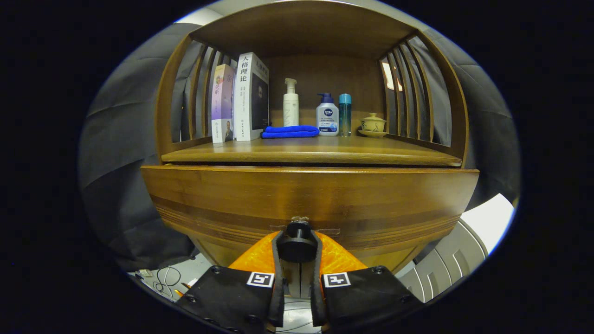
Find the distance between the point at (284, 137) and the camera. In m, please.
0.338
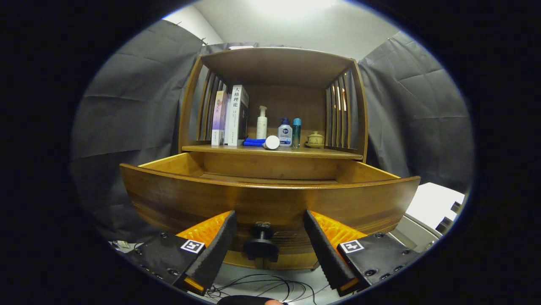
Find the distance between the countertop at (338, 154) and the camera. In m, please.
0.350
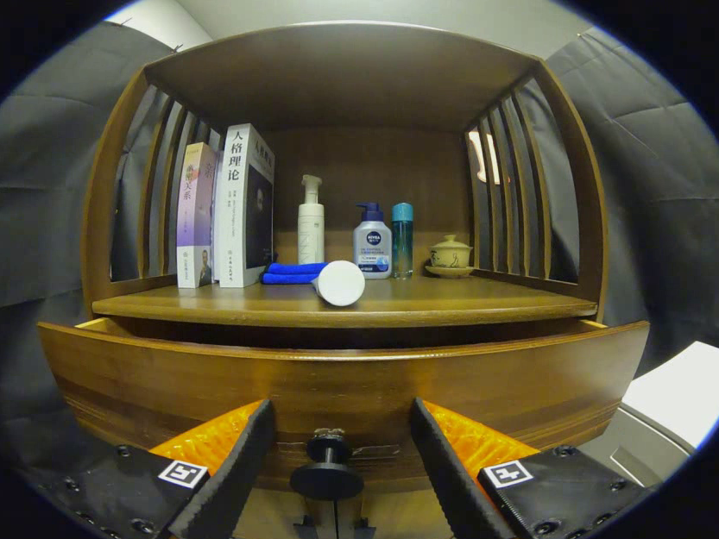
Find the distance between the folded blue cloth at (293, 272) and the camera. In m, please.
0.379
